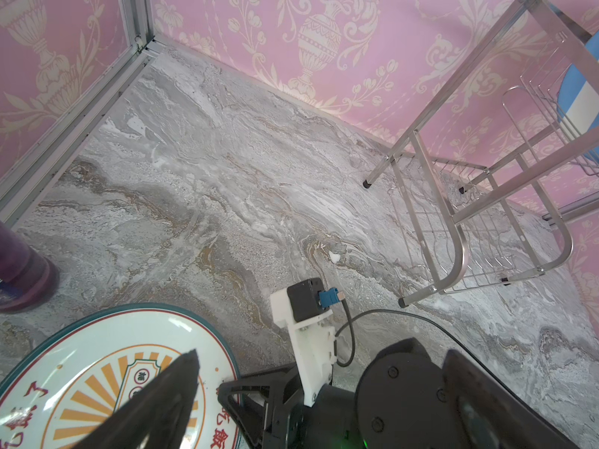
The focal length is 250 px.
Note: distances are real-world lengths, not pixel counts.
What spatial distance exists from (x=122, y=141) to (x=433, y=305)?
0.560m

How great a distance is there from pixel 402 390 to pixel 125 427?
13.4 cm

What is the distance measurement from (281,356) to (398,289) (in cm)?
23.0

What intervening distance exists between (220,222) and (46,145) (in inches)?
10.14

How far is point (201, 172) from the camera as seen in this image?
404 mm

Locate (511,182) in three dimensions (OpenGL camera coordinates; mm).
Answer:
(233, 43, -256)

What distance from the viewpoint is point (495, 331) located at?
46.5 centimetres

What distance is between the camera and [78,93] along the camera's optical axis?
0.435 metres

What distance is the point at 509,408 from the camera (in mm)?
63

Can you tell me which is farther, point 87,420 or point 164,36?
point 164,36

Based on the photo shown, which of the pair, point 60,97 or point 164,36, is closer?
point 60,97

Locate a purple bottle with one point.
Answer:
(2, 256)

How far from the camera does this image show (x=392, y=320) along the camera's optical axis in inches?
15.82

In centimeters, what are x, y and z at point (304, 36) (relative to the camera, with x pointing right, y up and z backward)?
(1.3, 34.0, -48.1)

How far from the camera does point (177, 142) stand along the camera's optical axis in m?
0.412

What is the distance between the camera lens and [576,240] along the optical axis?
697 mm

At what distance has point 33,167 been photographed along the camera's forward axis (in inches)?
14.06

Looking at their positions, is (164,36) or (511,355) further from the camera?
(164,36)
